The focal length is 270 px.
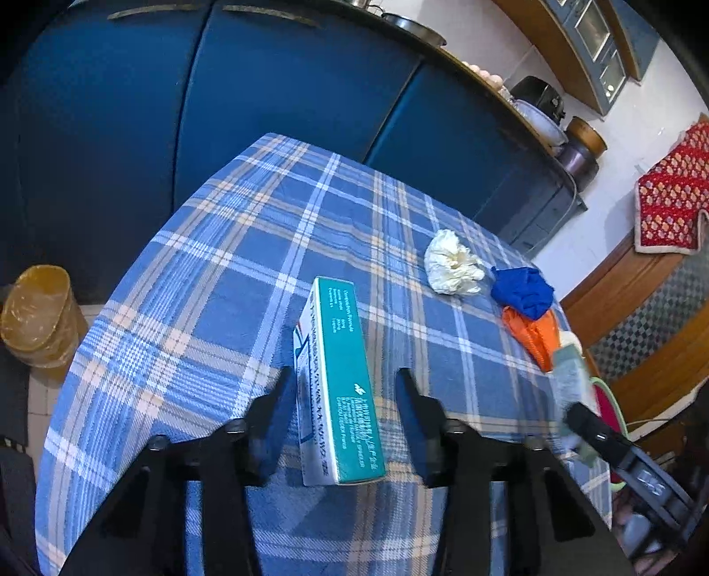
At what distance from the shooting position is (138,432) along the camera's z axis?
89 millimetres

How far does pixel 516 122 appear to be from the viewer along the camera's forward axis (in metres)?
0.500

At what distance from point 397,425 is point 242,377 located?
91 mm

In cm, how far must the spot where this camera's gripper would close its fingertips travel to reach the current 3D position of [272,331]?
5.3

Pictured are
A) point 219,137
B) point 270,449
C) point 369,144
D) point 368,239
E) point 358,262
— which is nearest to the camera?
point 270,449

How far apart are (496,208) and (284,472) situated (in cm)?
96.3

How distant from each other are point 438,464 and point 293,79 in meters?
0.508

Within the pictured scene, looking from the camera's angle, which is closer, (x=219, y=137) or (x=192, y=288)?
(x=192, y=288)

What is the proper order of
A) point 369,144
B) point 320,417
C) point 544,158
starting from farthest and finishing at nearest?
point 544,158, point 369,144, point 320,417

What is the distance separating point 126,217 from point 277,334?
0.514 metres

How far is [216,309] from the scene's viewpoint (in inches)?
5.75

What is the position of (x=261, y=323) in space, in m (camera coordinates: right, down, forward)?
(-0.051, 0.012, 0.153)

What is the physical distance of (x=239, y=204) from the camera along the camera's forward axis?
0.209m

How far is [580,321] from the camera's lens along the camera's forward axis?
3.293 ft

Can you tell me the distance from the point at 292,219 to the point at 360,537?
23.0 centimetres

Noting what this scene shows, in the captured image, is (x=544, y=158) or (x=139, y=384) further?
(x=544, y=158)

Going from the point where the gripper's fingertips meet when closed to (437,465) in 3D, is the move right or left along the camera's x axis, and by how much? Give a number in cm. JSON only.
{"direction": "right", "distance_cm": 2.5}

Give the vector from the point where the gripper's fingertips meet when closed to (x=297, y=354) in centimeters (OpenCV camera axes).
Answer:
(-2.7, -0.8, 1.1)

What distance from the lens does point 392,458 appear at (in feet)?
0.436

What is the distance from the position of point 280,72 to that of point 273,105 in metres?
0.063

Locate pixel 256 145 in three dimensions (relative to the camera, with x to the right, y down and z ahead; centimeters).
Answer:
(-11.6, -19.8, 29.1)

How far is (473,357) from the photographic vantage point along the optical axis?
0.688 ft

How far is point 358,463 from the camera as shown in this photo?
8.0 centimetres

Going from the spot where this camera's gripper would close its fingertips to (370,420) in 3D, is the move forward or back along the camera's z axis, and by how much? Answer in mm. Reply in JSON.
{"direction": "back", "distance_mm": 39}

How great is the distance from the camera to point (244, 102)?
0.340 metres

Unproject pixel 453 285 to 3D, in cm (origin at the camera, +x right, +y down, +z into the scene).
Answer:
(8.9, -1.5, 22.1)

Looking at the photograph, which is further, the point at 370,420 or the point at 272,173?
the point at 272,173
